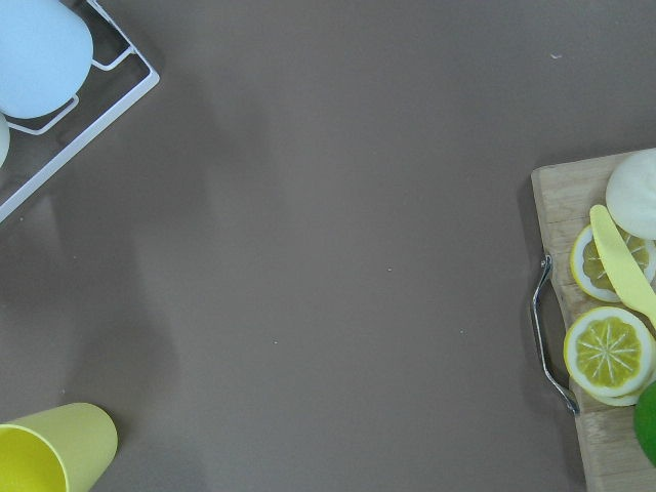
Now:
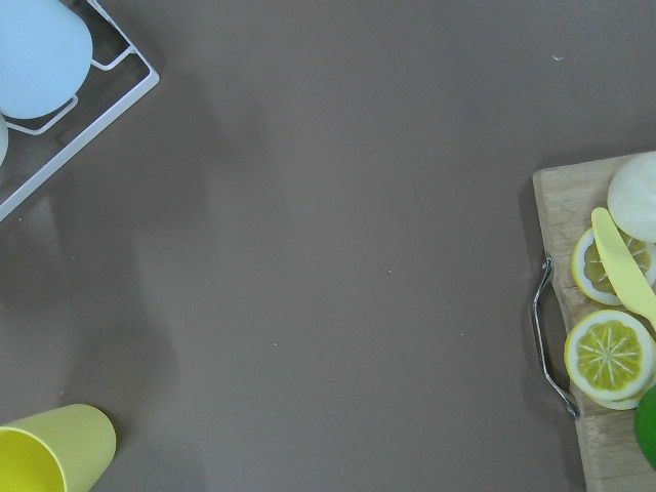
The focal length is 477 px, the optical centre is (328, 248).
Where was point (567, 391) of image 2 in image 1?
[566, 388]
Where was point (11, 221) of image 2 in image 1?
[13, 221]
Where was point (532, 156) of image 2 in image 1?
[531, 154]
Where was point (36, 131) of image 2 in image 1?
[37, 131]
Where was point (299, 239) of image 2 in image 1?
[299, 237]
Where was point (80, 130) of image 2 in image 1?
[81, 130]
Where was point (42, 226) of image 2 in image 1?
[43, 225]
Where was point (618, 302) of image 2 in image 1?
[617, 299]
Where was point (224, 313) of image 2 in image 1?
[225, 311]
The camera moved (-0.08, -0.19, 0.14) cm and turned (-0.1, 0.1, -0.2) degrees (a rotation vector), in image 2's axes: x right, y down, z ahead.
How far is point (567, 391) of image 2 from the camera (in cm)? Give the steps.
Match in image 1: (566, 388)
Lens distortion: small
Corrected for the turn = (566, 388) rotated by (0.1, -0.1, 0.2) degrees = (564, 388)
Shift in x = 564 - 567 = -3 px, too small to triangulate
Depth ≈ 34.1 cm
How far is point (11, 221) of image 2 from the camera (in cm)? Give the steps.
Match in image 1: (13, 221)
Lens distortion: small
Corrected for the turn = (13, 221) rotated by (0.1, -0.1, 0.2) degrees = (12, 219)
Shift in y = 219 - 221 = -2 px, too small to triangulate
Depth ≈ 36.6 cm
